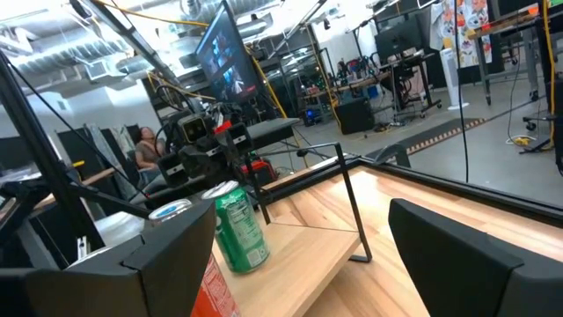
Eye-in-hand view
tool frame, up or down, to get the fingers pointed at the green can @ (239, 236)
In the gripper's own frame, pointing straight at the green can @ (239, 236) requires the gripper to move down.
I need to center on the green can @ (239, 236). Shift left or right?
left
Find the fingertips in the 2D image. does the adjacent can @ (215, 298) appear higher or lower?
The adjacent can @ (215, 298) is lower in the 2D image.
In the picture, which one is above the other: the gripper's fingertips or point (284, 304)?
The gripper's fingertips appear above point (284, 304) in the picture.
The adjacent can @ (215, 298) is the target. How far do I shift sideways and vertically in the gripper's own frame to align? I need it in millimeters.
The in-plane displacement from the gripper axis to the adjacent can @ (215, 298) amounts to 74mm left and 170mm down.
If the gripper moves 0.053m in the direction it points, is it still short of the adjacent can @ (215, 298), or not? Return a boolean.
true
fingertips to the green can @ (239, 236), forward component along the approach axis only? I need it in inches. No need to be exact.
Around 9in forward.
